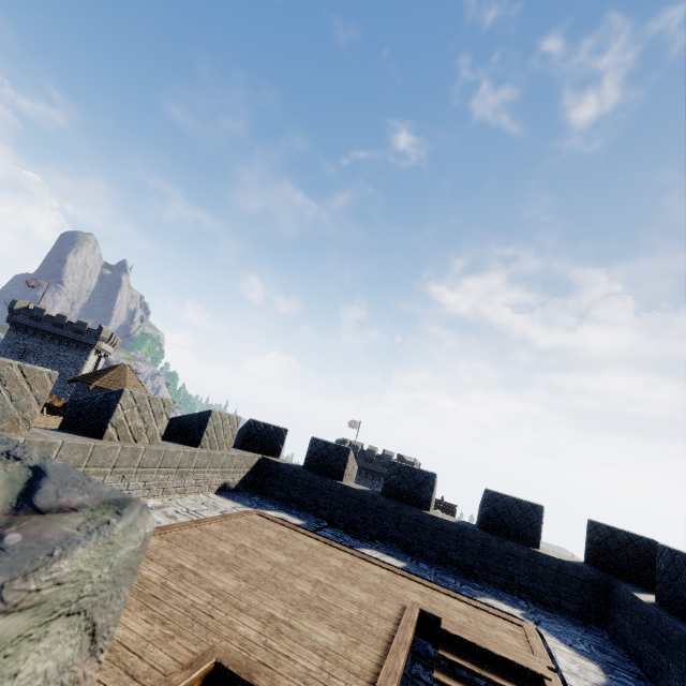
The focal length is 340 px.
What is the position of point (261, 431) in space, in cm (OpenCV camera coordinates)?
(-264, 284, 1102)

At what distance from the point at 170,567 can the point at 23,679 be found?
5149 millimetres

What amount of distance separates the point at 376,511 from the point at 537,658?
15.3ft

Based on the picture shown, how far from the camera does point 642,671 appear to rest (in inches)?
220

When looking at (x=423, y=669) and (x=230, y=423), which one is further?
(x=230, y=423)

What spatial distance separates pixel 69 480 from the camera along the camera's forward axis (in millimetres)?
783

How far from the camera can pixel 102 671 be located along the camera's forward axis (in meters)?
2.75

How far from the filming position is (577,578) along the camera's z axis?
7.46 m

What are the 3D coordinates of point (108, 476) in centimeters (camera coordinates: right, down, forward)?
(-419, 239, 614)

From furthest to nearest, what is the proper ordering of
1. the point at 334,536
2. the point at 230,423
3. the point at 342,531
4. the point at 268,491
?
1. the point at 268,491
2. the point at 230,423
3. the point at 342,531
4. the point at 334,536

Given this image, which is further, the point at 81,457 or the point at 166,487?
the point at 166,487

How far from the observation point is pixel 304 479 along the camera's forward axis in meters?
10.0

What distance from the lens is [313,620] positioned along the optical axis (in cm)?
437

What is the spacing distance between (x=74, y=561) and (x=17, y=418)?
617 cm

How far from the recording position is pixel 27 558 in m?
0.56

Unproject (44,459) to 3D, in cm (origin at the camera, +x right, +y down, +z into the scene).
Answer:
(-74, 29, 86)

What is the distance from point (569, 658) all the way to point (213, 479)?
306 inches

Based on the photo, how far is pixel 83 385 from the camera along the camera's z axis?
27.6m

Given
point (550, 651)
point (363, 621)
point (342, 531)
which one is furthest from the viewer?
point (342, 531)

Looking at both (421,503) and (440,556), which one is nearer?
(440,556)

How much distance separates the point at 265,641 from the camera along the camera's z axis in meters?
3.68

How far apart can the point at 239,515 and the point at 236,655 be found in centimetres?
448

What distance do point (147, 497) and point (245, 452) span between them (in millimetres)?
3464
